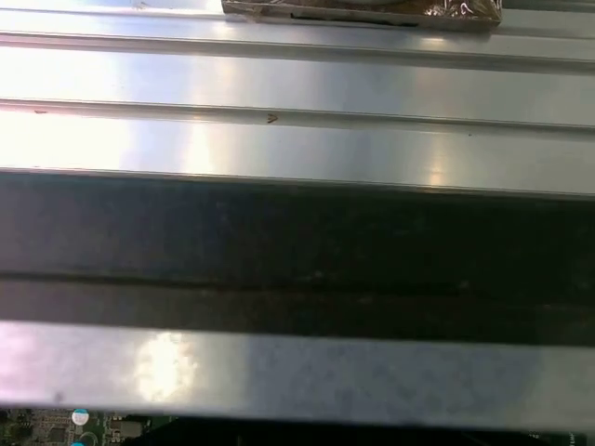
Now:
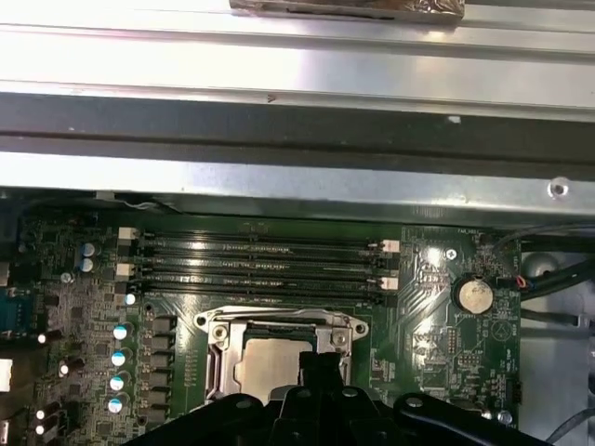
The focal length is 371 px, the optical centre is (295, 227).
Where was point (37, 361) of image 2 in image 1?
out of view
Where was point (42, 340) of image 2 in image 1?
out of view
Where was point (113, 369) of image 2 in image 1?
out of view
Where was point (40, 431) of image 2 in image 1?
out of view
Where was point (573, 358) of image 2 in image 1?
out of view
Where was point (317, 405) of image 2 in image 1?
on the gripper
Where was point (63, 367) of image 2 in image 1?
out of view
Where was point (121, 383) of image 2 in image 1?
out of view
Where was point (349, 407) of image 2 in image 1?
on the gripper
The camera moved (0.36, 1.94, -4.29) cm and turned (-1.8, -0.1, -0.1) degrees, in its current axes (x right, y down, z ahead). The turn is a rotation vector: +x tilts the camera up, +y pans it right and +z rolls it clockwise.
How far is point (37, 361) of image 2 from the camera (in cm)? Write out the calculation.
Match in image 1: out of view, so can't triangulate
Depth ≈ 20.8 cm
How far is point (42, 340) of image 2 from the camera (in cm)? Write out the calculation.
Match in image 1: out of view, so can't triangulate
Depth ≈ 20.5 cm
